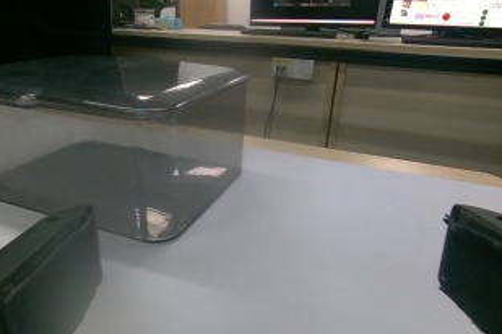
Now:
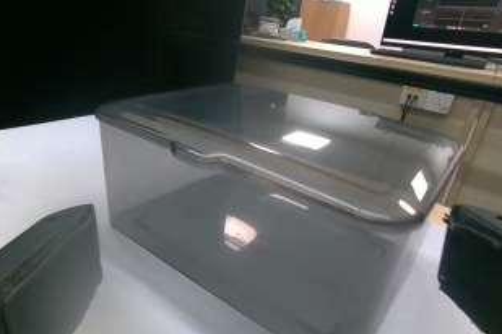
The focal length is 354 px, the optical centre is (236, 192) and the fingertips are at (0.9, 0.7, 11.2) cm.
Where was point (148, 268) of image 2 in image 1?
[7, 215]
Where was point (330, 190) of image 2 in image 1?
[114, 102]
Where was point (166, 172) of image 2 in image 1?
[10, 134]
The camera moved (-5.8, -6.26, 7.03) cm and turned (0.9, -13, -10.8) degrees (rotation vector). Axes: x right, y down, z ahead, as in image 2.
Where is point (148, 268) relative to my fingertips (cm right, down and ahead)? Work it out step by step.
Match in image 1: (7, 215)
Lens distortion: small
With the camera's turn undone = (7, 215) rotated by (-0.9, 13, 10.8) degrees = (107, 186)
Disparity in y = 186 - 268 = -82 px
Pixels from centre = 186 - 192 = -6 px
Depth = (focal length * move down - pixels from centre * move ahead) / disparity = (354 * (-6.26) - (-6) * 7.03) / (-82) = (-2216.04 - (-42.18)) / (-82) = -2173.86 / (-82) = 26.5 cm
Right of the camera = (x - centre x) * depth / focal length = (148 - 236) * 26.5 / 354 = -6.6 cm
Down from the camera = (y - centre y) * depth / focal length = (268 - 192) * 26.5 / 354 = 5.7 cm
From the fingertips = (right, down, depth) - fingertips = (-6.6, 5.7, 26.5) - (0.9, 0.7, 11.2) = (-7.5, 5.0, 15.3) cm
Is that point where the fingertips would close? no
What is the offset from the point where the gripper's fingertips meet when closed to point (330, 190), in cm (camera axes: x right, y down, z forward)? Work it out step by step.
Match in image 1: (114, 102)
Lens distortion: small
With the camera's turn undone = (114, 102) rotated by (-0.9, 13, 10.8) degrees = (216, 99)
Disparity in x = 216 - 330 = -114 px
Pixels from centre = 216 - 236 = -20 px
Depth = (focal length * move right - pixels from centre * move ahead) / disparity = (354 * (-5.8) - (-20) * 7.03) / (-114) = (-2053.2 - (-140.6)) / (-114) = -1912.6 / (-114) = 16.8 cm
Right of the camera = (x - centre x) * depth / focal length = (330 - 236) * 16.8 / 354 = 4.5 cm
Down from the camera = (y - centre y) * depth / focal length = (190 - 192) * 16.8 / 354 = -0.1 cm
From the fingertips = (right, down, depth) - fingertips = (4.5, -0.1, 16.8) - (0.9, 0.7, 11.2) = (3.6, -0.8, 5.6) cm
Is that point where the fingertips would close? no
